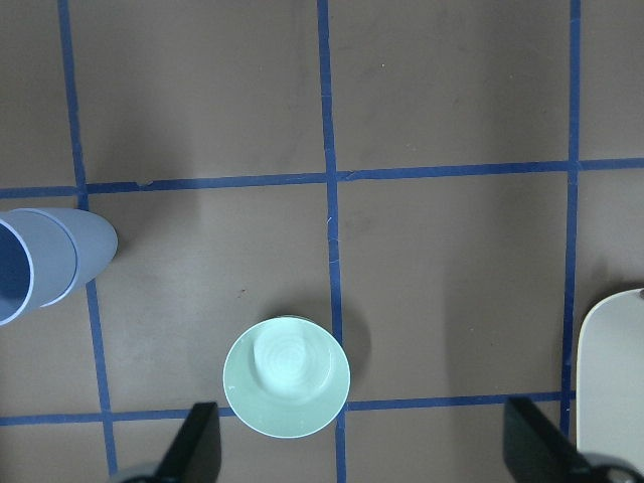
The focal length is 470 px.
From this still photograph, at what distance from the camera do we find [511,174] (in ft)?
1.500

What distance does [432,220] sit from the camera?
1.520ft

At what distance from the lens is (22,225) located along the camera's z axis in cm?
32.1

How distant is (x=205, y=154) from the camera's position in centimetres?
45.3

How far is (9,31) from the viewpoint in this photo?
17.16 inches

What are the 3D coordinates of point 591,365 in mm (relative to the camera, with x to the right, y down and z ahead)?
(272, 127, 475)

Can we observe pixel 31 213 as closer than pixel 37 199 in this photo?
Yes

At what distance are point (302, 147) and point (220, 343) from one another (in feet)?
0.706

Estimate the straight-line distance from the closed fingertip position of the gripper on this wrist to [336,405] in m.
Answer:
0.305

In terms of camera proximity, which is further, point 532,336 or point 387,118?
point 532,336

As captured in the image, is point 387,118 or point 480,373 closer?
point 387,118

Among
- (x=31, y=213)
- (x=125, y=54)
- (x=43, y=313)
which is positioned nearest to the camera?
(x=31, y=213)

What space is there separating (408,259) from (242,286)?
0.169 meters

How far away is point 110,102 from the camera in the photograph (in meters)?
0.446

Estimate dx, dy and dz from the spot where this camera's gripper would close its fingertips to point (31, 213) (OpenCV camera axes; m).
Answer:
(-0.231, -0.078, 0.189)

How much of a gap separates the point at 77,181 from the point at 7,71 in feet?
0.394

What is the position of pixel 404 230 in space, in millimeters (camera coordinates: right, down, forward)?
(79, -11, 464)

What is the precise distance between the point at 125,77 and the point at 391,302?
33.8 cm

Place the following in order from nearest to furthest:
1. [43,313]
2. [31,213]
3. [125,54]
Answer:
[31,213] < [125,54] < [43,313]

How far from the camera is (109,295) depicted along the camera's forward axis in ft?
1.550

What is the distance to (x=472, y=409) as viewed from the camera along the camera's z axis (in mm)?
491

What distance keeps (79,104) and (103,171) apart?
0.066 metres

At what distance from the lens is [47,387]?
48.6cm

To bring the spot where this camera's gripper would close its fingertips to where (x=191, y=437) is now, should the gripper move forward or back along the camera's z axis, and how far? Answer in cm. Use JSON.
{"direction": "back", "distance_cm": 3.8}

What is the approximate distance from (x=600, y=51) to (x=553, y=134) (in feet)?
0.284

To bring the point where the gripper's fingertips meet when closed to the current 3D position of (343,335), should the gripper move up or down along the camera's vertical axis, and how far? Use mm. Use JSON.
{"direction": "down", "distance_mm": 39}

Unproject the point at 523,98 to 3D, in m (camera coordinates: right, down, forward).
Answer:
(0.191, -0.137, 0.447)
